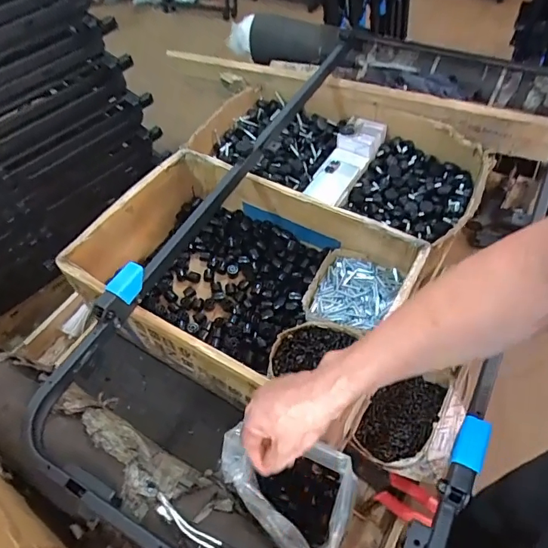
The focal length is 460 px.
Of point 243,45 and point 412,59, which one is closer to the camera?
point 412,59

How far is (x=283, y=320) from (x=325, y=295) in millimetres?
88

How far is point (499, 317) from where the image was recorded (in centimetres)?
42.9

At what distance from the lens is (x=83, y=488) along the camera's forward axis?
50.5 centimetres

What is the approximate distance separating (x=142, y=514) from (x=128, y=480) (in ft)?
0.136

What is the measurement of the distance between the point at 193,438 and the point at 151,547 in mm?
306

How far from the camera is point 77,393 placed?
0.633 meters

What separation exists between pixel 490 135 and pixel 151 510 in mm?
960

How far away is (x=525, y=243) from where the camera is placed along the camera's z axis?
42.0 centimetres

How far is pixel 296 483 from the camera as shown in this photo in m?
0.642

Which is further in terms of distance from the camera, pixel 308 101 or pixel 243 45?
pixel 243 45

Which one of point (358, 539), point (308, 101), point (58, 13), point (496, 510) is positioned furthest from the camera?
point (58, 13)

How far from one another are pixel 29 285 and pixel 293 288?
1405 millimetres

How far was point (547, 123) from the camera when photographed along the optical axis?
3.096 feet

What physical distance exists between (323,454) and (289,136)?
780 millimetres

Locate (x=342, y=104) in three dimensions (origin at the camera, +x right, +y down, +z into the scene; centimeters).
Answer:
(16.2, -39.8, 108.2)

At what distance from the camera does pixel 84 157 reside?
1.618 meters

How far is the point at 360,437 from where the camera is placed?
70.7cm

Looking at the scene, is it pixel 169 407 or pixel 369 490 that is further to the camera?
pixel 169 407

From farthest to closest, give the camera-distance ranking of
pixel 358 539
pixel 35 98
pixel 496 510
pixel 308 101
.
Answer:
pixel 35 98, pixel 308 101, pixel 496 510, pixel 358 539

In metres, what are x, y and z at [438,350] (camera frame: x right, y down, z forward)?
(0.162, 0.075, 0.453)

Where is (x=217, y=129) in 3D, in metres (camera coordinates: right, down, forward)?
(-0.138, -0.354, 1.123)

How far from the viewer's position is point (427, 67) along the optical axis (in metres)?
1.061
